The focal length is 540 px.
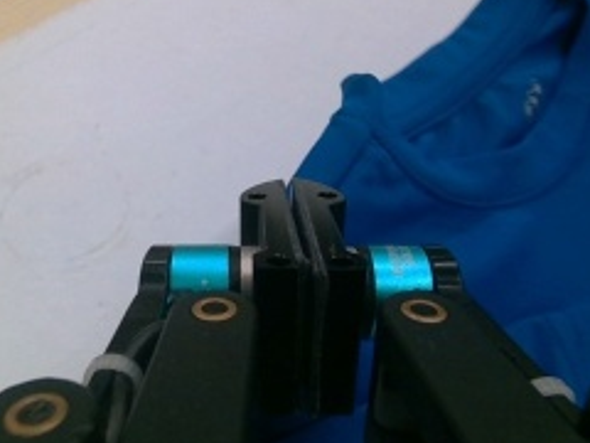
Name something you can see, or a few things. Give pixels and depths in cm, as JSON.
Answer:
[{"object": "blue shirt", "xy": [581, 173], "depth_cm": 21.8}]

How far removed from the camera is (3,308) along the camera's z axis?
0.565 feet

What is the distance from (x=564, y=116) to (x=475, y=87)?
0.138ft

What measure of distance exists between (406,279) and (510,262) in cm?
11.4

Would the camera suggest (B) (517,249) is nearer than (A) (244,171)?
Yes

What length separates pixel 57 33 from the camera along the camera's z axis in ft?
0.885

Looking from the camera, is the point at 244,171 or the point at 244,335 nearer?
the point at 244,335

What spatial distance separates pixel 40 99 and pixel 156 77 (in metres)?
0.055

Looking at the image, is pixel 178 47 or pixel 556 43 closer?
pixel 556 43

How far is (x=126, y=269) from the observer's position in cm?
18.4

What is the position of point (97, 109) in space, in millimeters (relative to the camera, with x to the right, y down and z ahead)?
(-90, -51, 235)

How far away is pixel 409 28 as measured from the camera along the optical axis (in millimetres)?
282

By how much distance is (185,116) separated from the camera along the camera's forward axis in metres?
0.234

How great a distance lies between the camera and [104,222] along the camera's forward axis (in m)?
0.196

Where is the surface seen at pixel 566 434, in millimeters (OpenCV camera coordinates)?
(27, 21, 56)

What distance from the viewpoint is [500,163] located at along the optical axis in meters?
0.211

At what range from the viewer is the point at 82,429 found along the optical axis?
0.178 feet

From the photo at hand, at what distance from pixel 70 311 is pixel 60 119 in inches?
3.92
